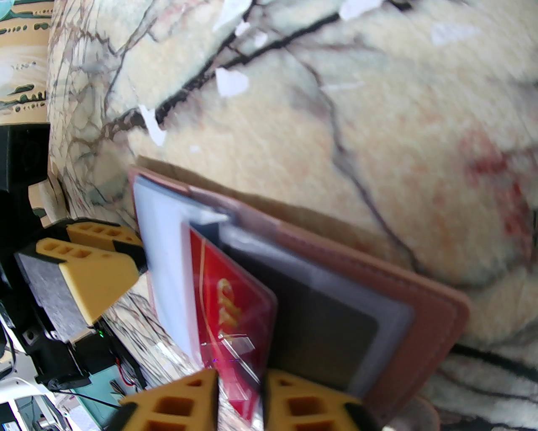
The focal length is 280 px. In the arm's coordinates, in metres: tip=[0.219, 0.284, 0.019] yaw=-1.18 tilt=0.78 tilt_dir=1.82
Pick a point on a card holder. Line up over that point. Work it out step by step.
Card holder: at (420, 311)
Spot straight below the gripper: (249, 357)
Gap right in the picture ≈ 0.045 m
Gap up in the picture ≈ 0.039 m
Picture right, in the arm's axes = (cos(yaw), sin(yaw)) = (cos(-1.18), sin(-1.18)) = (0.381, -0.925)
Picture up, in the arm's axes = (-sin(yaw), cos(yaw)) = (0.925, 0.381)
Move = gap right × picture right + gap up × picture up = 0.045 × (0.381, -0.925) + 0.039 × (0.925, 0.381) = (0.053, -0.027) m
Goal = tip + move = (0.219, 0.284) + (0.053, -0.027) = (0.272, 0.257) m
Distance to move = √(0.053² + (-0.027)²) = 0.059 m
Already lined up (within 0.02 m)? 0.059 ≥ 0.02, so no
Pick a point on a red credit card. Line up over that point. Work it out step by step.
Red credit card: at (227, 303)
Spot straight below the gripper: (249, 357)
Gap right in the picture ≈ -0.009 m
Gap up in the picture ≈ 0.021 m
Picture right, in the arm's axes = (cos(yaw), sin(yaw)) = (cos(-1.18), sin(-1.18)) = (0.381, -0.925)
Picture up, in the arm's axes = (-sin(yaw), cos(yaw)) = (0.925, 0.381)
Move = gap right × picture right + gap up × picture up = -0.009 × (0.381, -0.925) + 0.021 × (0.925, 0.381) = (0.016, 0.016) m
Goal = tip + move = (0.219, 0.284) + (0.016, 0.016) = (0.235, 0.300) m
Distance to move = √(0.016² + 0.016²) = 0.023 m
Already lined up (within 0.02 m)? 0.023 ≥ 0.02, so no
